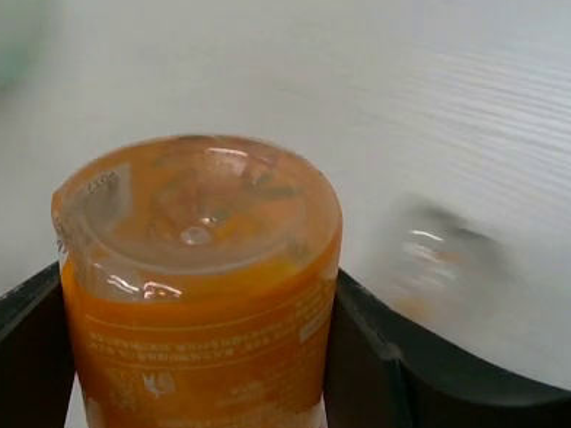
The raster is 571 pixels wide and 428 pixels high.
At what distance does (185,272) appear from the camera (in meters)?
0.10

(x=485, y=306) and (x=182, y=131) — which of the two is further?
(x=182, y=131)

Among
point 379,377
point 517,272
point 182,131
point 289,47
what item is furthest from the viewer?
point 182,131

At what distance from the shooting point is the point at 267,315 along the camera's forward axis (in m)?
0.10

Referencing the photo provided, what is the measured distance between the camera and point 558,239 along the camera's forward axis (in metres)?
0.31

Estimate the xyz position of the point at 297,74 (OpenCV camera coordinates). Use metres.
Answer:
(0.008, -0.097, 0.400)

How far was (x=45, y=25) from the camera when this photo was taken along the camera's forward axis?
21.59 inches

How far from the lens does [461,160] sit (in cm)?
34.0

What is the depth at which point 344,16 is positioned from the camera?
1.273 ft

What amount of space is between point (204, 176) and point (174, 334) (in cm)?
4.2

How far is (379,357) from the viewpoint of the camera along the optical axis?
0.09 meters

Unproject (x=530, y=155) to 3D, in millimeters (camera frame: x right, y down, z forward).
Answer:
(132, -32, 322)

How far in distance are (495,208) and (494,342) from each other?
73mm

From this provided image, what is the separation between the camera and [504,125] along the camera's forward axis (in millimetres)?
330

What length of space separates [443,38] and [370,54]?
0.149 ft

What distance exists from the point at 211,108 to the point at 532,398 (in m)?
0.39

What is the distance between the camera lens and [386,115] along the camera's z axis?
365 millimetres

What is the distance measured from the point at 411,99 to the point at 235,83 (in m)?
0.14

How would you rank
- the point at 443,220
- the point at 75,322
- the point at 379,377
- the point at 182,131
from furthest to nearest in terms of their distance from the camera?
the point at 182,131, the point at 443,220, the point at 75,322, the point at 379,377

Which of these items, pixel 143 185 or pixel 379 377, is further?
pixel 143 185

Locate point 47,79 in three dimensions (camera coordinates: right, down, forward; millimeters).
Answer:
(-233, -132, 536)

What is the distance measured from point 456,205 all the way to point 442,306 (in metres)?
0.06

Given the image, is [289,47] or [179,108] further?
[179,108]
